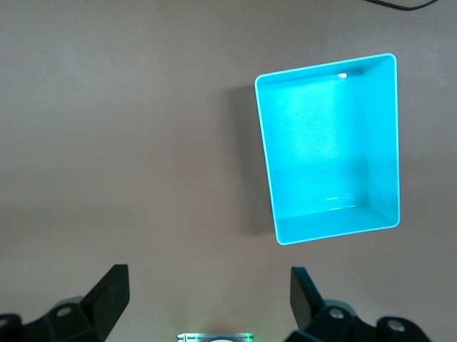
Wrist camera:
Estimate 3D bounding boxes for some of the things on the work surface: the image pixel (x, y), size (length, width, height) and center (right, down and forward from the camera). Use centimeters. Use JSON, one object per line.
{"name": "blue plastic bin", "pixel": [330, 135], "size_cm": [31.9, 22.7, 10.8], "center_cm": [19.0, -3.9, 54.4]}

